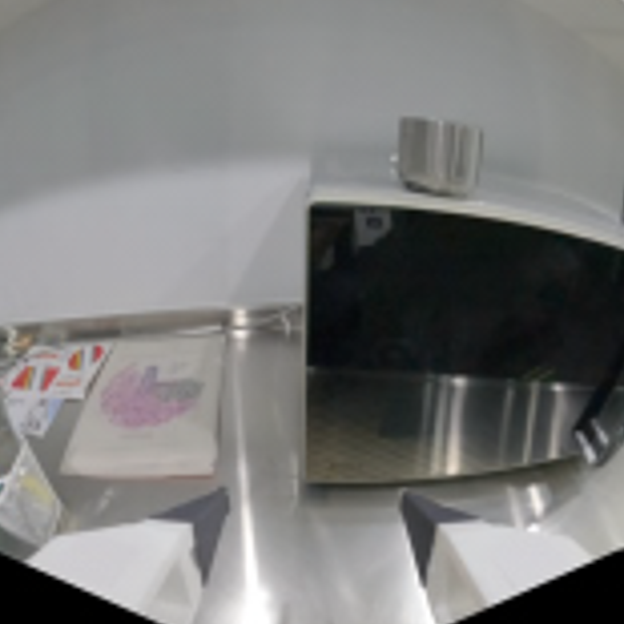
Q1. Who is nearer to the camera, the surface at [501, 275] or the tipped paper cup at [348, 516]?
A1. Not in frame

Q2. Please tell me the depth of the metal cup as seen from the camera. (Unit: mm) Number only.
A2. 200

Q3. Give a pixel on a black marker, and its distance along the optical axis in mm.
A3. No black marker visible

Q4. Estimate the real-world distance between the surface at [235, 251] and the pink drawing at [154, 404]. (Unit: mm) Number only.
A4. 281

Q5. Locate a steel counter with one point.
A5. [267, 428]

